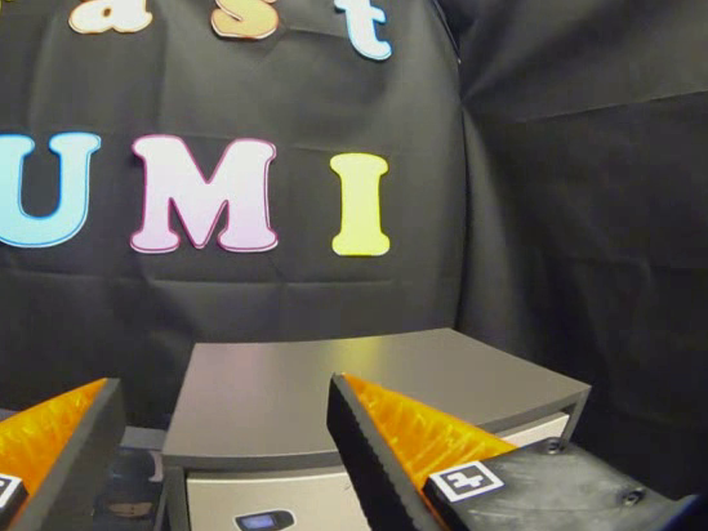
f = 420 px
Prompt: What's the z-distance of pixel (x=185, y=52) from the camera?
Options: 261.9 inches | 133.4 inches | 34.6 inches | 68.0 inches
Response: 34.6 inches

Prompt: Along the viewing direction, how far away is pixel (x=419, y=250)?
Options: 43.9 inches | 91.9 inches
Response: 43.9 inches

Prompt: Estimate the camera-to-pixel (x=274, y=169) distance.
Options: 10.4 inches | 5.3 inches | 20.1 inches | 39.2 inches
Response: 39.2 inches

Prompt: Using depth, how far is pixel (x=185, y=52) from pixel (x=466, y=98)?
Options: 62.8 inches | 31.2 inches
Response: 31.2 inches

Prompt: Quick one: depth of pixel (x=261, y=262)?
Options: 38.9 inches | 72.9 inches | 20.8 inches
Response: 38.9 inches

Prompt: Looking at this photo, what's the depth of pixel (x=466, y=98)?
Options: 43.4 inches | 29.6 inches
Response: 43.4 inches

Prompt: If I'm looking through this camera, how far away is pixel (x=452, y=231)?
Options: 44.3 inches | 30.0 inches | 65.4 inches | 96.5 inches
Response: 44.3 inches

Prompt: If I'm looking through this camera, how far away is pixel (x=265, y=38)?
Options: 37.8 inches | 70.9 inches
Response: 37.8 inches

